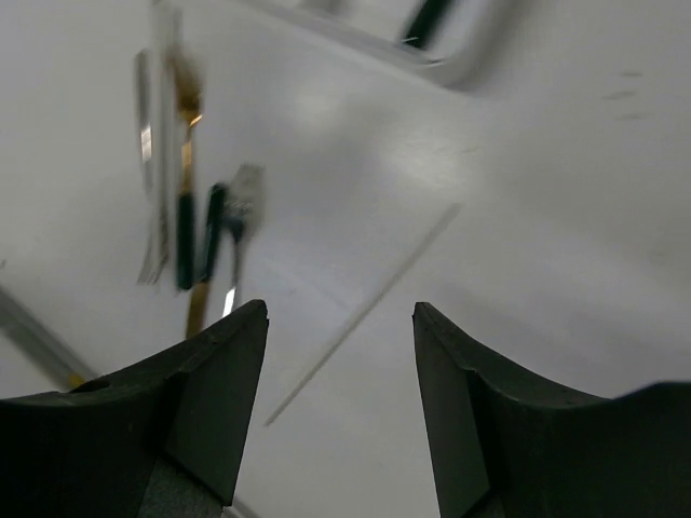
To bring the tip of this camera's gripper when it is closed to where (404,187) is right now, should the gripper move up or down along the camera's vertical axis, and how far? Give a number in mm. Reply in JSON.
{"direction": "up", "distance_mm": 64}

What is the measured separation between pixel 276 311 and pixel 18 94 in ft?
1.146

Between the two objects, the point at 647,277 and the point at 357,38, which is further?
the point at 357,38

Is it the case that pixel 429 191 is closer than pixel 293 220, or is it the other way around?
pixel 429 191

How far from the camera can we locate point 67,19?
37.4 centimetres

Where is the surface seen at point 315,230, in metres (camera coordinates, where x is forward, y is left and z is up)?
(0.304, 0.028, 0.018)

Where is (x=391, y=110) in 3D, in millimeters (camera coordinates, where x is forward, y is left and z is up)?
(272, -23, 93)

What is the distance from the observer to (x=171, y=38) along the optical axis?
0.333 m

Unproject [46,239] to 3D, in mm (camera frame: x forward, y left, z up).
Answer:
(425, 313, 17)

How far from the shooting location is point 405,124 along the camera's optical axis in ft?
0.886

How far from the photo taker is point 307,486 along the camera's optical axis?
0.336 m

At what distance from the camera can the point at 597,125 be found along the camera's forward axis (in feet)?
0.752

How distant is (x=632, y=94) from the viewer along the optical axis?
8.72 inches

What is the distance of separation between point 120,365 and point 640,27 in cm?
47.5

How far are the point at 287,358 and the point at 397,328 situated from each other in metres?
0.095

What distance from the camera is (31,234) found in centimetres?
43.4

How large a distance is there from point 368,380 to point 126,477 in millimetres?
251

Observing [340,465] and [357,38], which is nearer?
[357,38]

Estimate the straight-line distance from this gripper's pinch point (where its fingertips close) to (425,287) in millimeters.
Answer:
139

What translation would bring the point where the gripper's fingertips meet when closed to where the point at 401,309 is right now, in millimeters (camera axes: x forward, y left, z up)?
(138, -37, -17)

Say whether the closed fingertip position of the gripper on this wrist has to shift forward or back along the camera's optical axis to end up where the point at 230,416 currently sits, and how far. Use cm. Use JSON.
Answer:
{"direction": "back", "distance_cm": 4.1}

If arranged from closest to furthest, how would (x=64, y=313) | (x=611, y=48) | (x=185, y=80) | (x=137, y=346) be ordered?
(x=611, y=48) → (x=185, y=80) → (x=137, y=346) → (x=64, y=313)

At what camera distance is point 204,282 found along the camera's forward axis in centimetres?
35.0

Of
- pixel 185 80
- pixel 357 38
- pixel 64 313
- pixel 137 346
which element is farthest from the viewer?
pixel 64 313

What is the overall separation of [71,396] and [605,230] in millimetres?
252

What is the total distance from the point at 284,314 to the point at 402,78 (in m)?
0.187

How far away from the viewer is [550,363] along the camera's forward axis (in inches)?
9.98
